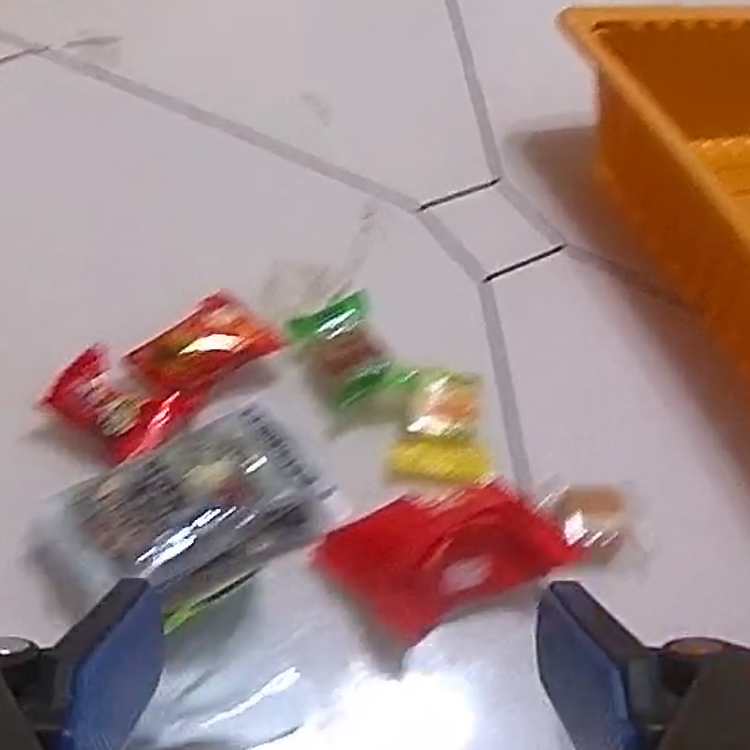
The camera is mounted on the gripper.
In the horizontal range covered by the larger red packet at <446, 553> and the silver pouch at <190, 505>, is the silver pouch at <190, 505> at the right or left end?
left
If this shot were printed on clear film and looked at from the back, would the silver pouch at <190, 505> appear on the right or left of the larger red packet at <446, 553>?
right
